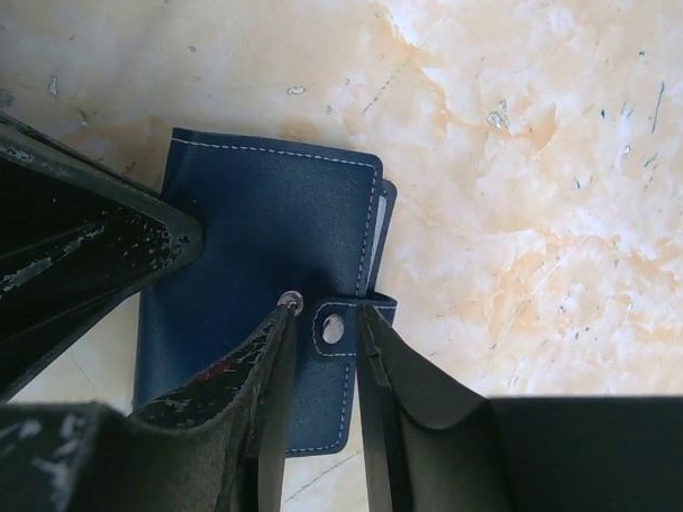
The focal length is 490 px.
(1) Give the horizontal offset in the image from the fingertips to the silver snap at (x=334, y=326).
Solution: 2 mm to the right
(2) Is the closest approach of the TCP's axis to the blue wallet within 50 mm?
Options: Yes | No
Solution: Yes
(3) How far must you still advance to be level with the blue wallet?
Options: 29 mm | 16 mm | 95 mm | 52 mm
Solution: 29 mm
(4) Find the depth of the silver snap at (x=334, y=326).
Options: 163 mm | 85 mm
Solution: 163 mm
